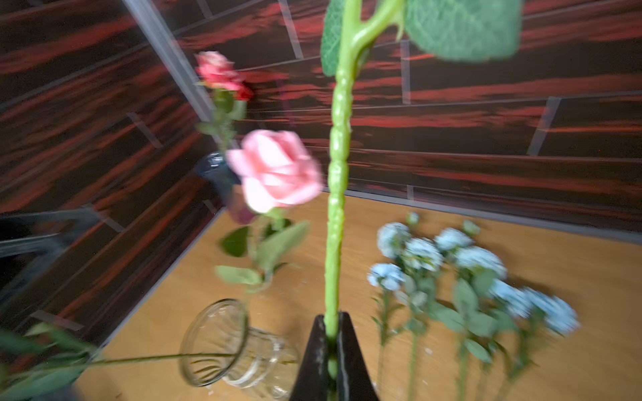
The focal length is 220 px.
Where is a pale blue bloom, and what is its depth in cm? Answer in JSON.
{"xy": [393, 234], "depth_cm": 50.9}
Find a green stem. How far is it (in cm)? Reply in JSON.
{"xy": [415, 336], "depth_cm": 42.2}
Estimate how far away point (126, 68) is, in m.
0.604
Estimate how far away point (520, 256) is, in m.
0.461
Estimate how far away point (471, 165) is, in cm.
49.4
